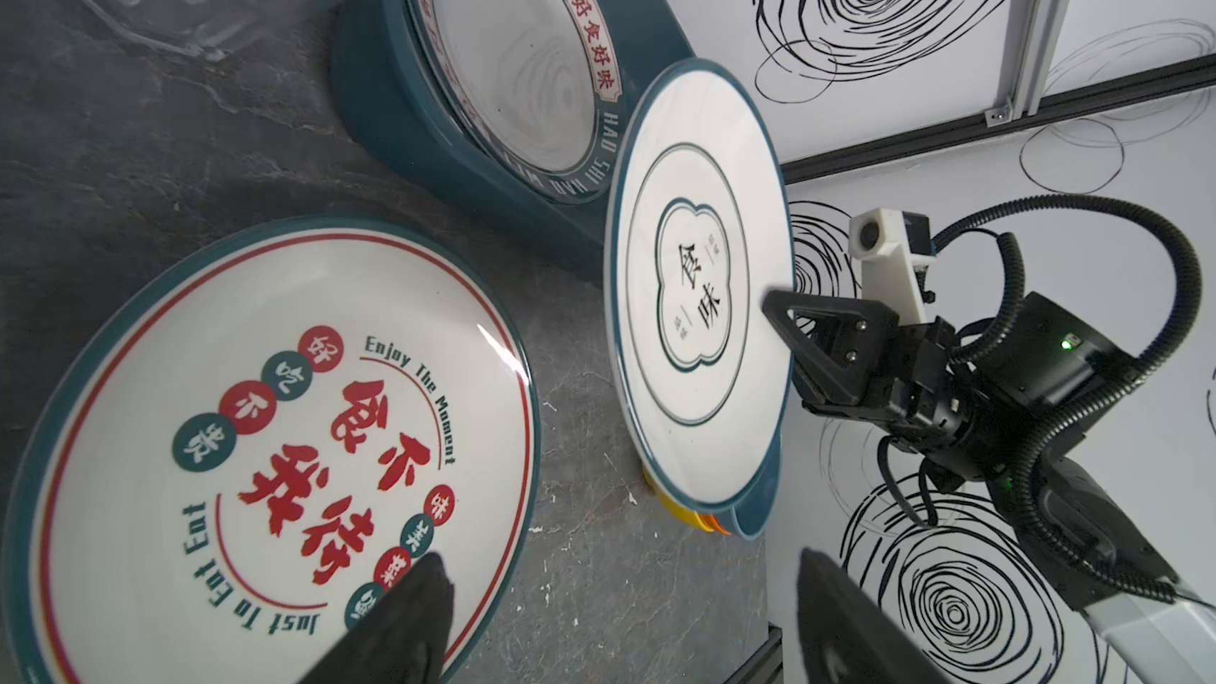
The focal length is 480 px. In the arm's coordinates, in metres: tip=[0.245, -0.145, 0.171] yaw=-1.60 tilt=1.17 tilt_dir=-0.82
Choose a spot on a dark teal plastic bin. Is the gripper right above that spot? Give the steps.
Dark teal plastic bin: at (375, 78)
Spot straight below the gripper: (243, 509)
Gap right in the picture ≈ 0.005 m
Gap up in the picture ≈ 0.154 m
Picture right, in the arm's axes = (cos(yaw), sin(yaw)) = (cos(-1.60), sin(-1.60)) = (-0.029, -1.000)
Picture up, in the arm's axes = (-sin(yaw), cos(yaw)) = (1.000, -0.029)
Move = gap right × picture right + gap up × picture up = 0.005 × (-0.029, -1.000) + 0.154 × (1.000, -0.029) = (0.154, -0.009) m
New position = tip + move = (0.245, -0.145) + (0.154, -0.009) = (0.399, -0.154) m
Length of the move = √(0.154² + (-0.009)²) = 0.154 m
Lined up (within 0.02 m)? 0.154 ≥ 0.02, so no
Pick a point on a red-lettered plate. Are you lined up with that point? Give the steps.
Red-lettered plate: at (279, 449)
Spot straight below the gripper: (243, 509)
Gap right in the picture ≈ 0.009 m
Gap up in the picture ≈ 0.019 m
Picture right, in the arm's axes = (cos(yaw), sin(yaw)) = (cos(-1.60), sin(-1.60)) = (-0.029, -1.000)
Picture up, in the arm's axes = (-sin(yaw), cos(yaw)) = (1.000, -0.029)
Move = gap right × picture right + gap up × picture up = 0.009 × (-0.029, -1.000) + 0.019 × (1.000, -0.029) = (0.019, -0.010) m
New position = tip + move = (0.245, -0.145) + (0.019, -0.010) = (0.264, -0.155) m
Length of the move = √(0.019² + (-0.010)²) = 0.021 m
Lined up (within 0.02 m)? 0.021 ≥ 0.02, so no
